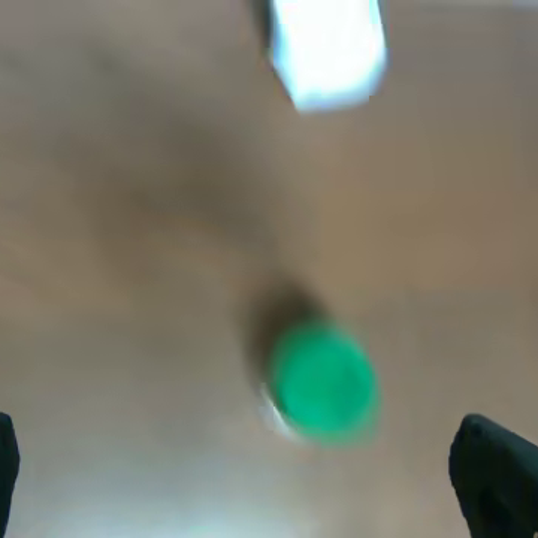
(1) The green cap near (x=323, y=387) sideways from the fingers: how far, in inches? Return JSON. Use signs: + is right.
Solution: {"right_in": 2.5}
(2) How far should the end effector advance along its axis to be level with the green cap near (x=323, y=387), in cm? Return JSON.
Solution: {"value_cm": 18.6}
